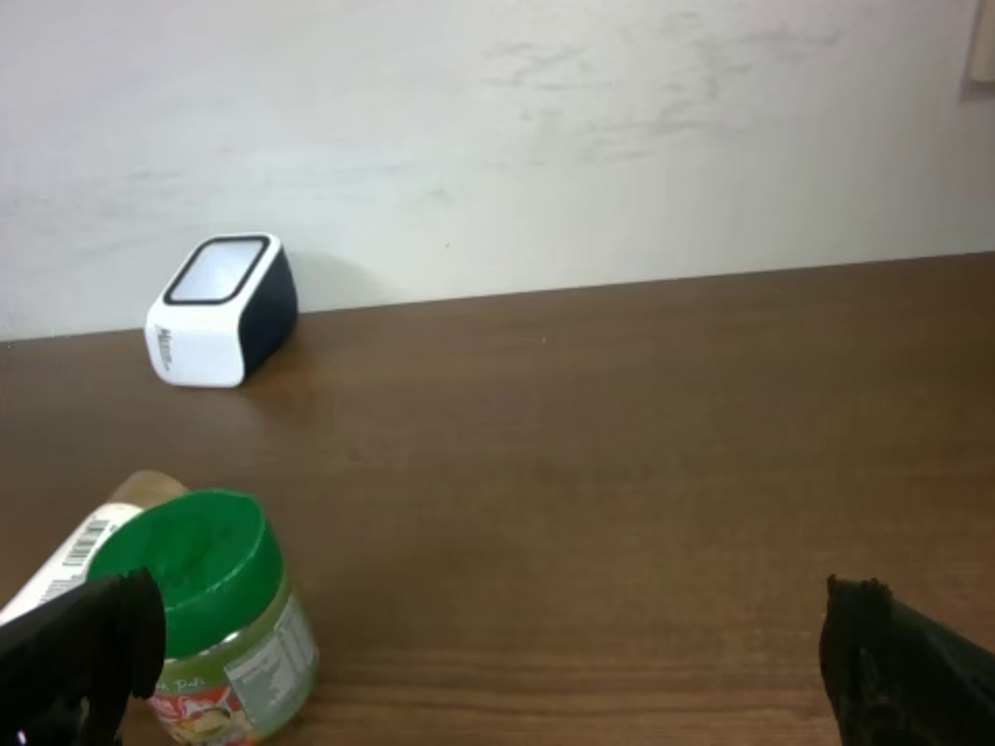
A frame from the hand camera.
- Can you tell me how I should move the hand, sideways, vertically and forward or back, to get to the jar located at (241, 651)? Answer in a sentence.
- Shift 84 mm left, 122 mm down and 106 mm forward.
